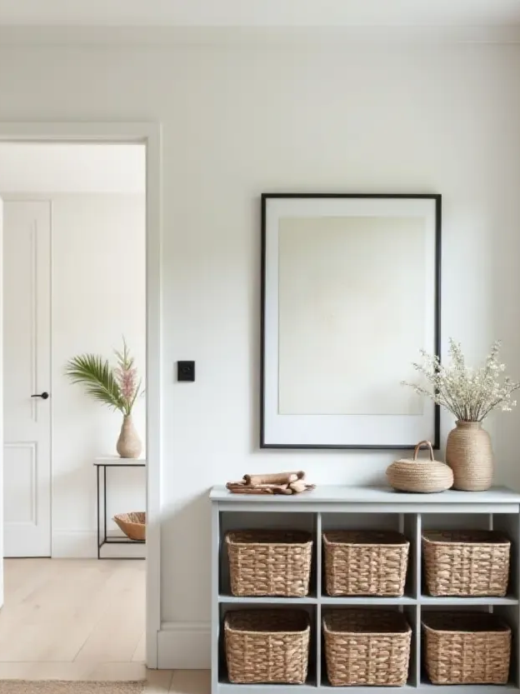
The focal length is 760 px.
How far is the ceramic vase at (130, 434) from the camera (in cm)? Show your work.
Edges: (129, 414), (129, 458)
Physical span ≈ 30.0 cm
Span in pixels = 458 - 414 = 44 px
Depth = focal length · physical span / span in pixels = 760 · 30.0 / 44 = 518.2 cm
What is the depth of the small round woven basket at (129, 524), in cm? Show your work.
Edges: (113, 519), (145, 519)
Physical span ≈ 22.0 cm
Span in pixels = 145 - 113 = 32 px
Depth = focal length · physical span / span in pixels = 760 · 22.0 / 32 = 522.5 cm
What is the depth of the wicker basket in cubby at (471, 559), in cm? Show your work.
Edges: (422, 559), (510, 559)
Physical span ≈ 32.2 cm
Span in pixels = 510 - 422 = 88 px
Depth = focal length · physical span / span in pixels = 760 · 32.2 / 88 = 278.1 cm
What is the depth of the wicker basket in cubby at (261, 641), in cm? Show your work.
Edges: (223, 646), (309, 646)
Physical span ≈ 31.8 cm
Span in pixels = 309 - 223 = 86 px
Depth = focal length · physical span / span in pixels = 760 · 31.8 / 86 = 281.0 cm
